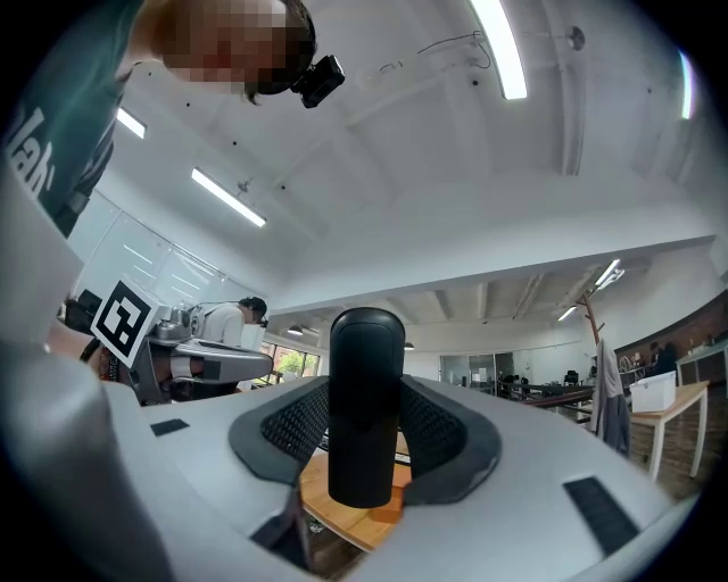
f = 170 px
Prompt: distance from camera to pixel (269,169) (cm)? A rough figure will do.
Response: That's 214 cm.

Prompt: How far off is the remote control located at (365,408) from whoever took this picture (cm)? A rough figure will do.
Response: It's about 9 cm away.

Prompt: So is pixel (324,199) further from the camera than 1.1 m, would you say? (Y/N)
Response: Y

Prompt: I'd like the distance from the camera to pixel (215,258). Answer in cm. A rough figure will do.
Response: That's 236 cm.

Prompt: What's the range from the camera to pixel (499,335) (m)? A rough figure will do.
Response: The depth is 5.10 m.

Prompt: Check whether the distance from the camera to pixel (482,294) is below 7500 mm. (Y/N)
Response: Y

